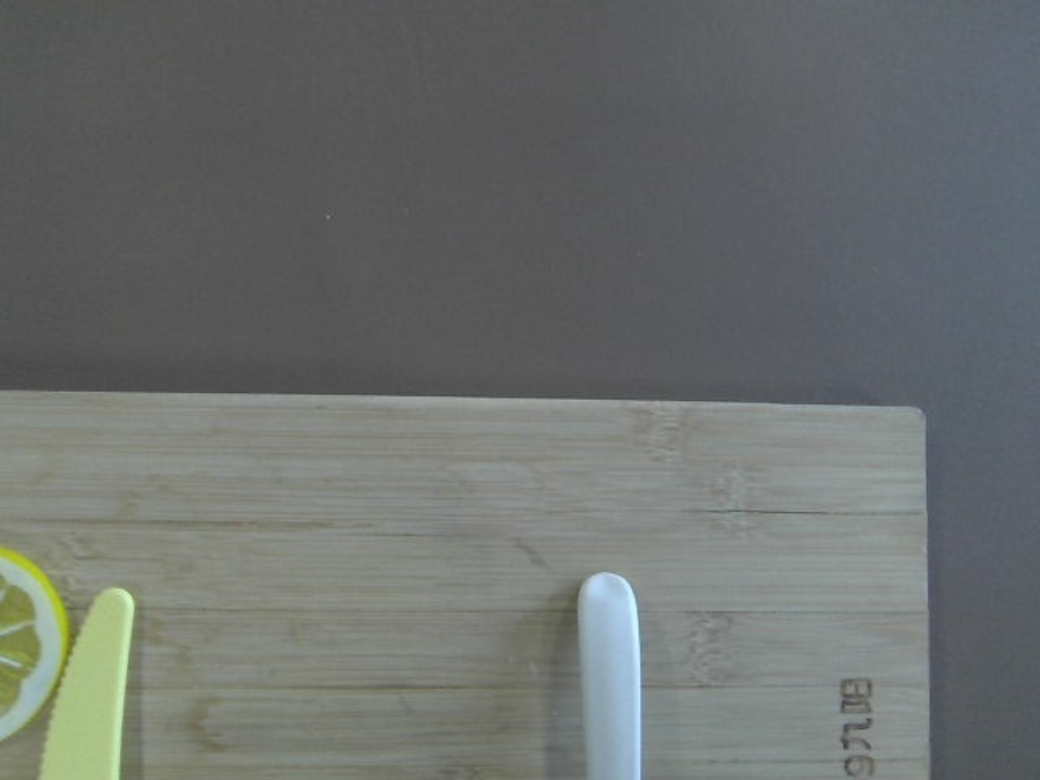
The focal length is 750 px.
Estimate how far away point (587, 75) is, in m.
0.253
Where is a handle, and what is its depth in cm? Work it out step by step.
Position in the image: (608, 621)
Edges: (582, 676), (639, 676)
Size in pixels = 639 - 582 = 57 px
Actual size ≈ 1.6 cm
Distance from the camera = focal length × actual size / size in pixels = 750 × 1.6 / 57 = 21.1 cm
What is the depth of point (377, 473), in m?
0.223
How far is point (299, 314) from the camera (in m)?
0.241
